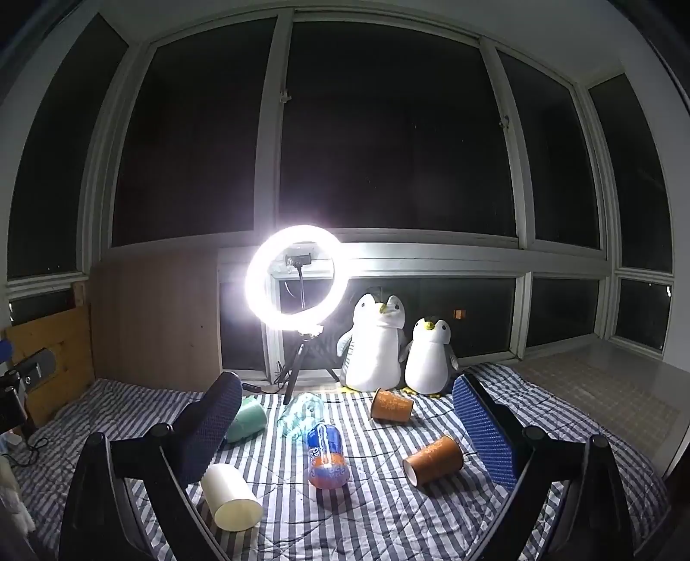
Pick the nearer of the spot at (469, 342) and the spot at (253, 123).
A: the spot at (469, 342)
B: the spot at (253, 123)
Answer:
B
Along the viewing direction, how far away is the spot at (252, 332)?
A: 789 millimeters
B: 1358 millimeters
C: 459 millimeters
Answer:
A
Work out how far the spot at (334, 229) is from the camera's viewpoint.
A: 1315 millimeters
B: 2278 millimeters
C: 759 millimeters
Answer:
C
Which of the spot at (394, 466) and the spot at (540, 384) is at the front, depth-wise?
A: the spot at (540, 384)
B: the spot at (394, 466)
Answer:
B
Could you estimate how far the spot at (440, 346) is from the camera?
A: 645 millimeters
B: 981 millimeters
C: 1492 millimeters
Answer:
A
